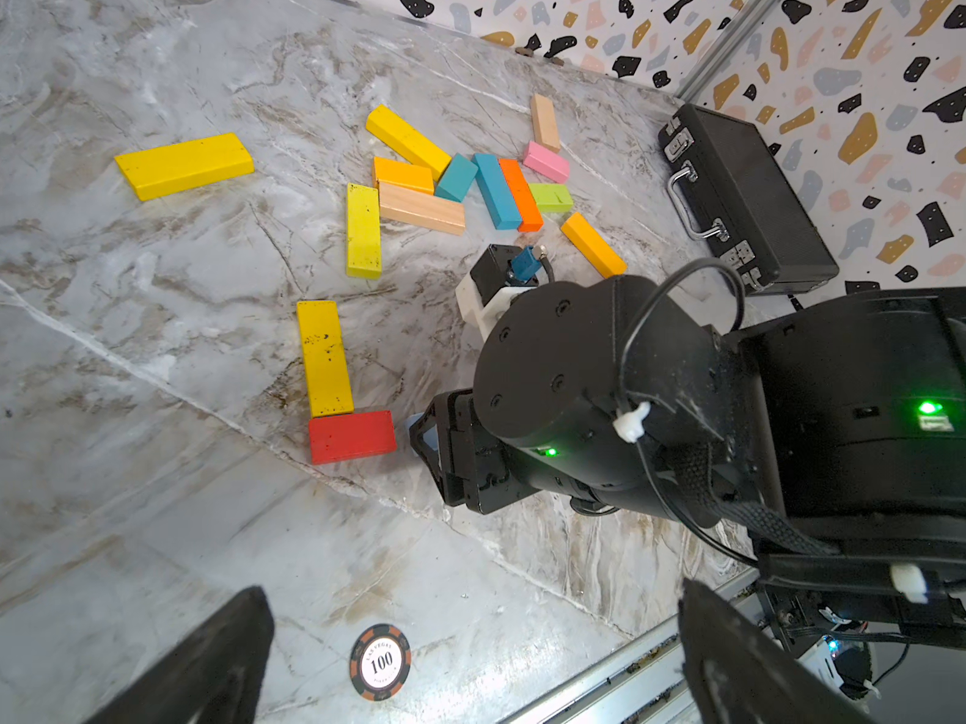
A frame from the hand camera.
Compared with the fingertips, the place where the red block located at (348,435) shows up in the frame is higher.
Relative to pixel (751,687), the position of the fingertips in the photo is higher.
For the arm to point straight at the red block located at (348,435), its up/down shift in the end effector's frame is 8.5 centimeters down.
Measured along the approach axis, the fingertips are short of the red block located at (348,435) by 18.5 centimeters.
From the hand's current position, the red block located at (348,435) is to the left.
